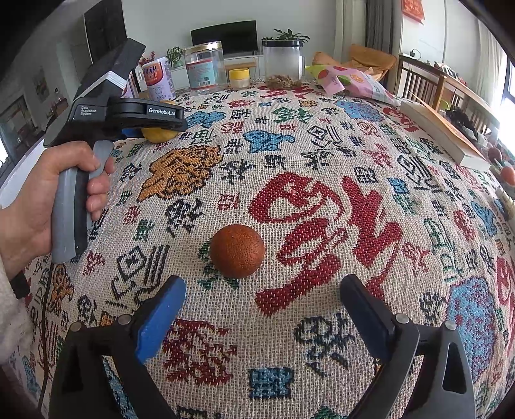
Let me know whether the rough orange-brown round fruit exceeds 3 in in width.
No

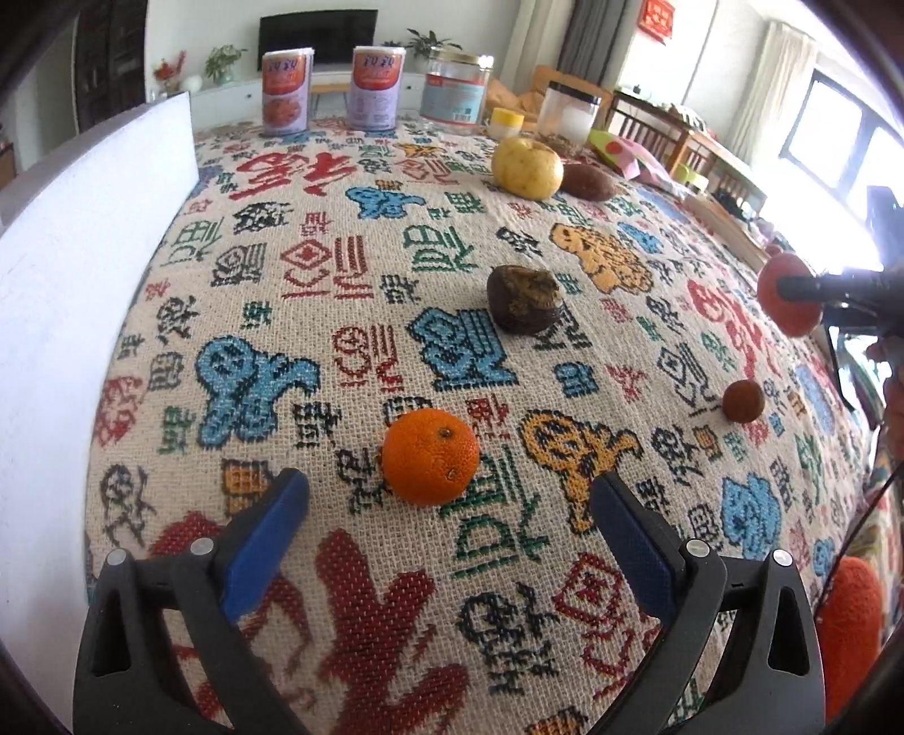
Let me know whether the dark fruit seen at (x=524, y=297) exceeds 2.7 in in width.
No

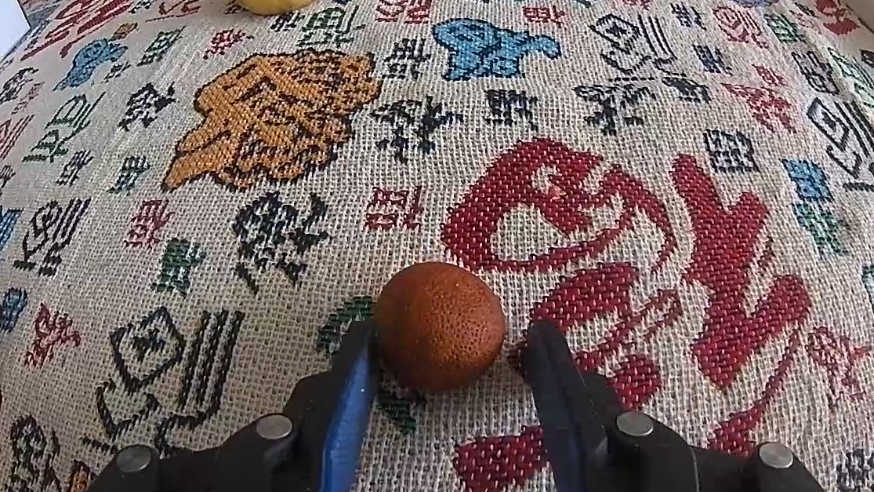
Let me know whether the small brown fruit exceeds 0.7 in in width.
Yes

